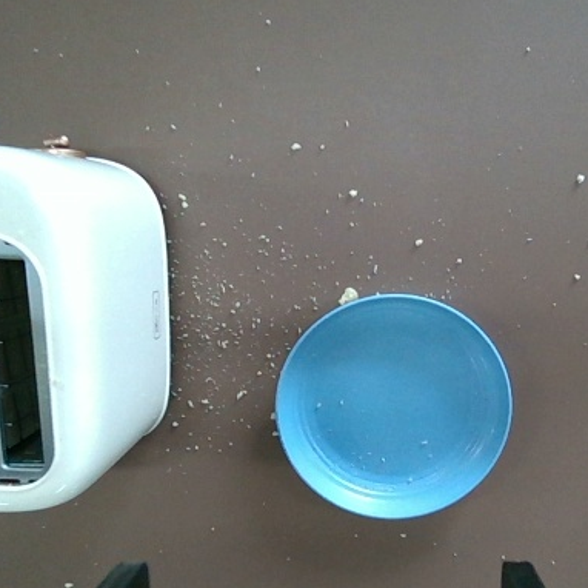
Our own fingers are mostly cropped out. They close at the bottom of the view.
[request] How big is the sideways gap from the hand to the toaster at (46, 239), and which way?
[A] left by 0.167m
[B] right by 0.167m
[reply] [A]
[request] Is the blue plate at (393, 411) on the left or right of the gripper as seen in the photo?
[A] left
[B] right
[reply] [B]
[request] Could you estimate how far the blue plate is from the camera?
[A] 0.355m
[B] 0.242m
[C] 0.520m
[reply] [C]
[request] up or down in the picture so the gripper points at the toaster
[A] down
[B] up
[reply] [B]
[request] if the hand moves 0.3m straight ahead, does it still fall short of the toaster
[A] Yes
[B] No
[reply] [B]
